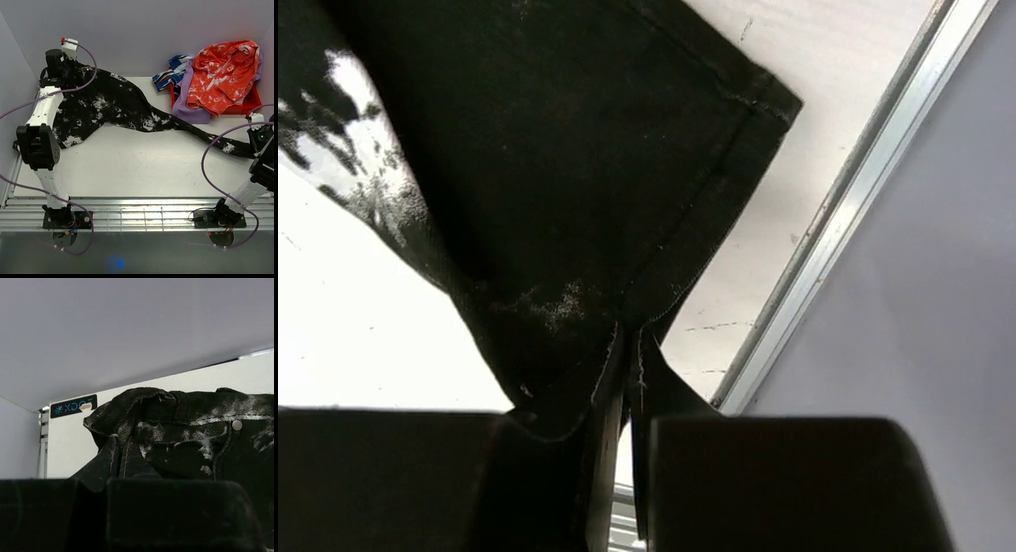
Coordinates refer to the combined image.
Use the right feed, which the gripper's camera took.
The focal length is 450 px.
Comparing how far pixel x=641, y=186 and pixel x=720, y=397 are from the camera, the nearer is pixel x=641, y=186.
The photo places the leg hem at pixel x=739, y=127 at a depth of 0.158 meters.
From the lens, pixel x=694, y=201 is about 0.170 meters away.
